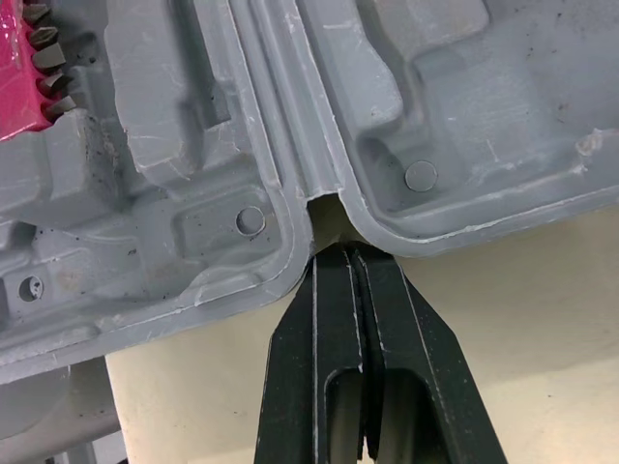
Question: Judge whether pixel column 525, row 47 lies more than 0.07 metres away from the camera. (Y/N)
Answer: Y

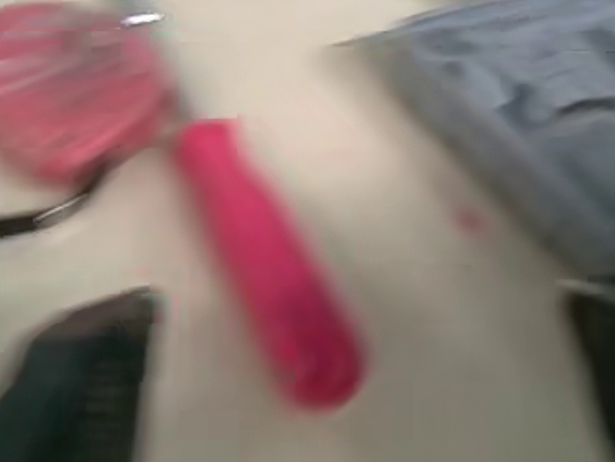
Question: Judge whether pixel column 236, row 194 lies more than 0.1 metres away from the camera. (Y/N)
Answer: Y

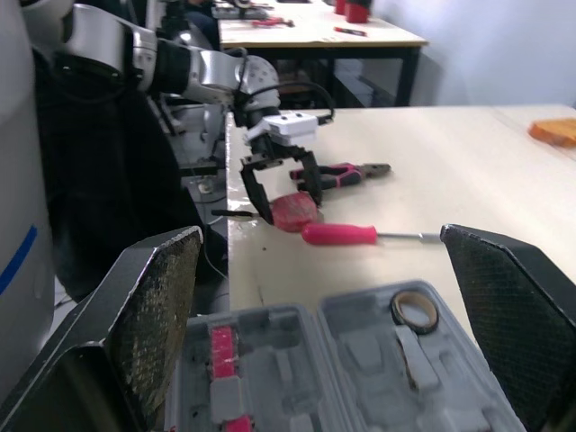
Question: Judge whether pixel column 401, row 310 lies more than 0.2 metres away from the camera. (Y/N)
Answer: Y

